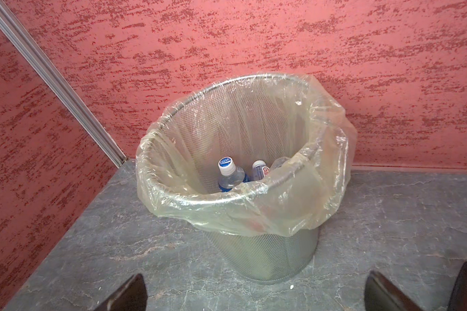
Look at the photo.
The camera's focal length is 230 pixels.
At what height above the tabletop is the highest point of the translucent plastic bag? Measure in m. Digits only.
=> 0.288
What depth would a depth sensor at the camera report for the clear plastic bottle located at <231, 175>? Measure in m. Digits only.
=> 0.441
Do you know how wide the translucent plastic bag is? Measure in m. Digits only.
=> 0.279
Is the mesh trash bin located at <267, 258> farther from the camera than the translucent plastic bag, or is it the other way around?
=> translucent plastic bag
